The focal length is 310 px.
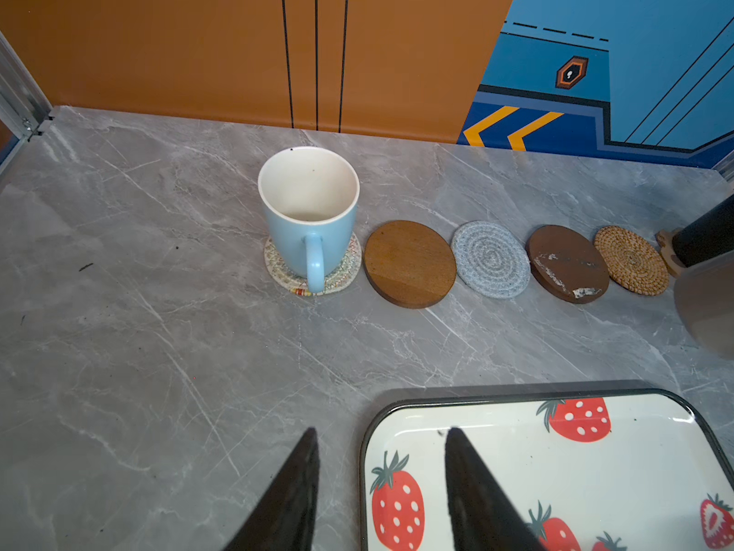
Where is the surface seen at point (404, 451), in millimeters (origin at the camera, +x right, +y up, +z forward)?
(33, -141, 266)

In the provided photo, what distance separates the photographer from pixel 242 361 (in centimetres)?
29.2

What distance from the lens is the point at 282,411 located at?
0.275m

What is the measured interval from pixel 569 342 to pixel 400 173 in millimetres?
297

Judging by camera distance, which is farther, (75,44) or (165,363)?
(75,44)

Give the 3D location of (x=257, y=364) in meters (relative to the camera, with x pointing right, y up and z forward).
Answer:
(-0.100, -0.076, 0.292)

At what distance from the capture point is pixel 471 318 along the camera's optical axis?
341 millimetres

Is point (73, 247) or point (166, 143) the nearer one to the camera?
point (73, 247)

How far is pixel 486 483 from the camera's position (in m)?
0.069

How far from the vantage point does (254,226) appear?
367 mm

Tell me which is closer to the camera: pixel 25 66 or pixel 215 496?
pixel 215 496

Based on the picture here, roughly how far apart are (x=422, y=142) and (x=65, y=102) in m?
0.506

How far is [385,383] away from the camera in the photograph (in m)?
0.296

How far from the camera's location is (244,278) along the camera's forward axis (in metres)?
0.332

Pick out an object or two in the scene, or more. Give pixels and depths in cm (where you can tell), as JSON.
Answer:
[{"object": "paw coaster", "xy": [665, 248], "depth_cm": 42.9}, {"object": "darker disc", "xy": [567, 262], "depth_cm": 38.4}, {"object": "rattan round", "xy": [631, 260], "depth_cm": 41.1}, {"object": "grey woven round", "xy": [490, 257], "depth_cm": 37.8}, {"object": "brown wooden disc", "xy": [409, 262], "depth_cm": 35.4}, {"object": "light blue cup", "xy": [308, 215]}]

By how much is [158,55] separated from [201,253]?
26.1cm

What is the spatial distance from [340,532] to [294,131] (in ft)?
1.471

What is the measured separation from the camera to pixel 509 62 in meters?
0.424
